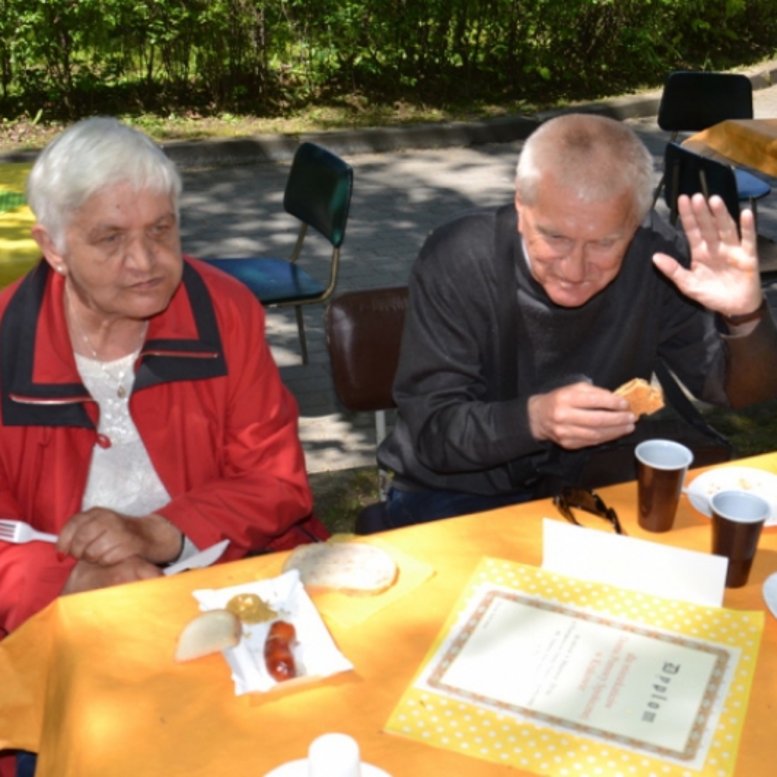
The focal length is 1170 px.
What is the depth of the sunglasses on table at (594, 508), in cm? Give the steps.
Endpoints: (554, 496), (624, 533)
True span ~ 15.9 cm
Apparent span = sqrt((624 - 554)**2 + (533 - 496)**2) = 79 px
Distance from the camera = focal length * true span / apparent span = 1170 * 15.9 / 79 = 235.5 cm
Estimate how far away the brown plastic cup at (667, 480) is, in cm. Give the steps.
Endpoints: (661, 438), (661, 532)
True span ~ 18.4 cm
Apparent span = 532 - 438 = 94 px
Distance from the camera = focal length * true span / apparent span = 1170 * 18.4 / 94 = 229.0 cm
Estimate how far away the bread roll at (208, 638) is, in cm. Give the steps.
Endpoints: (177, 643), (241, 625)
True span ~ 11.1 cm
Apparent span = sqrt((241 - 177)**2 + (643 - 625)**2) = 66 px
Distance from the camera = focal length * true span / apparent span = 1170 * 11.1 / 66 = 196.8 cm
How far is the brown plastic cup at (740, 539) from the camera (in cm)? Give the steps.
Endpoints: (737, 490), (740, 586)
True span ~ 17.6 cm
Apparent span = sqrt((740 - 737)**2 + (586 - 490)**2) = 96 px
Distance from the camera = focal length * true span / apparent span = 1170 * 17.6 / 96 = 214.5 cm
